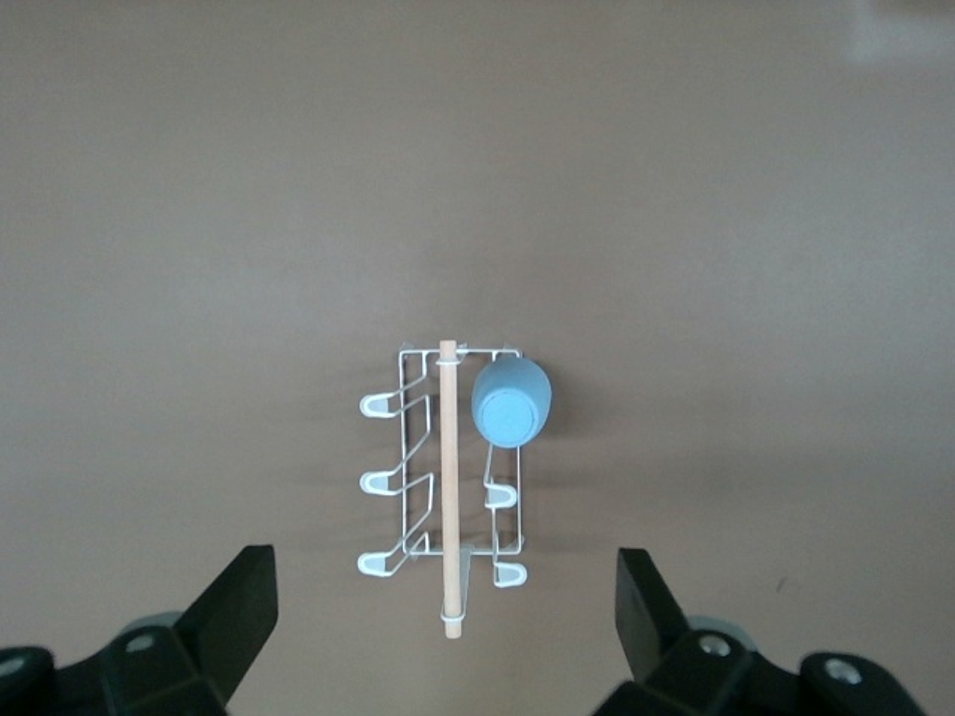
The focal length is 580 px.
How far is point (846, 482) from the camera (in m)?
0.64
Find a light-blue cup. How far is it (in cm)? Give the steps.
Pixel: (512, 387)
Edge pixels: (473, 394), (548, 409)
Apparent span = √((548 − 473)² + (409 − 394)²) = 76 px
Real span ≈ 6.6 cm
Distance from the camera = focal length × real span ÷ apparent span = 580 × 6.6 ÷ 76 = 50.4 cm
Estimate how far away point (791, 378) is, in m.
0.64
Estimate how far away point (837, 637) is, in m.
0.65
